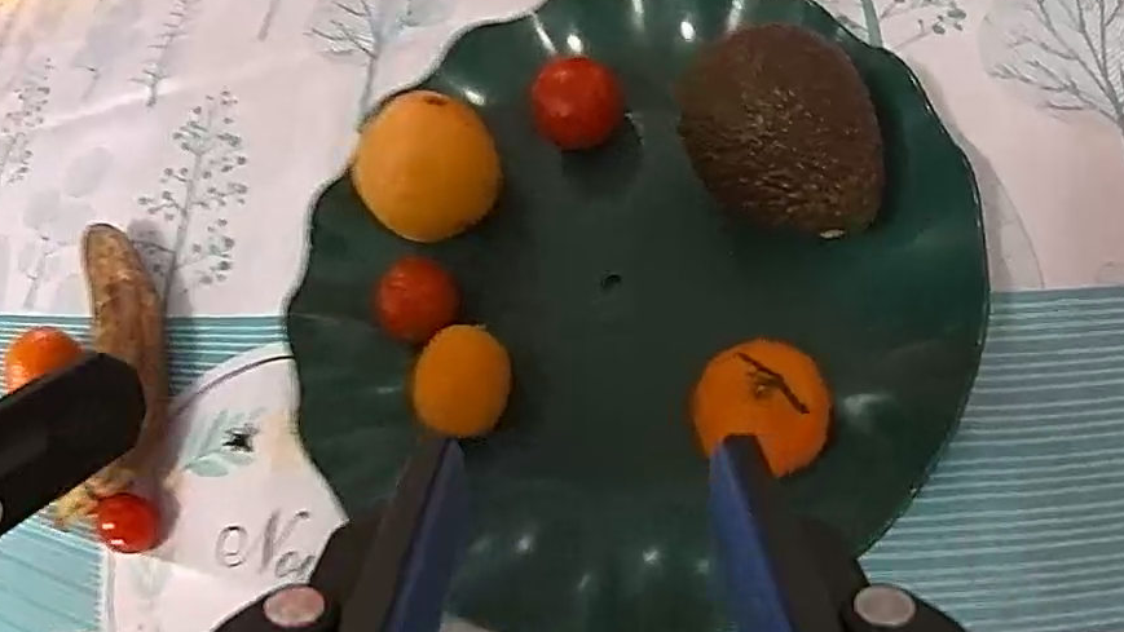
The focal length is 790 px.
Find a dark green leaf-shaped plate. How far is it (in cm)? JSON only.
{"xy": [607, 266], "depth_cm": 27.3}
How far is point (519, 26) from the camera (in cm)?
31.2
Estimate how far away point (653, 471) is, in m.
0.240
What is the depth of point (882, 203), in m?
0.242
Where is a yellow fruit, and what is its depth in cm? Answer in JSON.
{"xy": [427, 173], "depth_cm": 26.5}
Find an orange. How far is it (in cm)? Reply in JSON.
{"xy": [765, 389], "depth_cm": 21.0}
